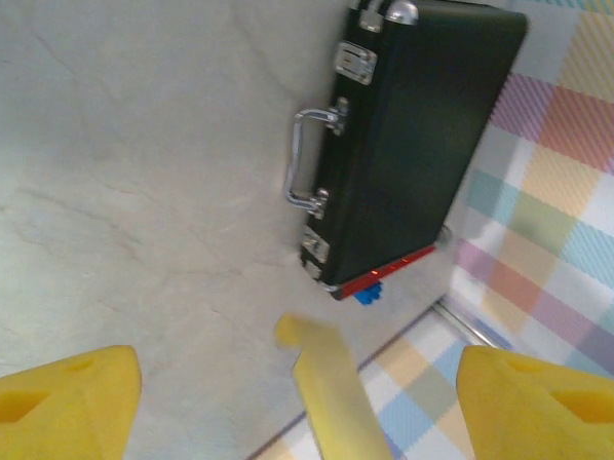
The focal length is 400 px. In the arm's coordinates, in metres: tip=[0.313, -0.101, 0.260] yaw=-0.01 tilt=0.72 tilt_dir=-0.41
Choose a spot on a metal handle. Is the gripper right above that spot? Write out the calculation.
Metal handle: at (296, 156)
Where the gripper would land: (38, 69)
Gap right in the image: about 0.177 m
Gap up in the image: about -0.123 m
Image right, in the arm's axes = (cos(yaw), sin(yaw)) = (cos(-0.01), sin(-0.01)) = (1.000, -0.010)
Image up, in the arm's axes = (-sin(yaw), cos(yaw)) = (0.010, 1.000)
Move = gap right * image right + gap up * image up = 0.177 * (1.000, -0.010) + (-0.123) * (0.010, 1.000) = (0.176, -0.125) m
Target = tip + move = (0.313, -0.101) + (0.176, -0.125) = (0.489, -0.226) m
Length of the move = sqrt(0.176^2 + (-0.125)^2) = 0.216 m
Lined up (within 0.02 m)? 0.216 >= 0.02, so no
